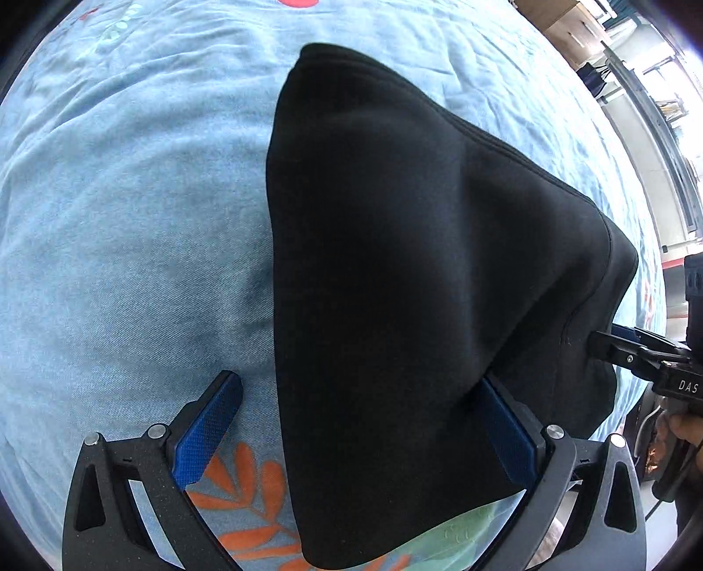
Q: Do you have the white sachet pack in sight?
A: no
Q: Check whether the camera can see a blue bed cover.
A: yes
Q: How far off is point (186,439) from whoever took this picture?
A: roughly 62 mm
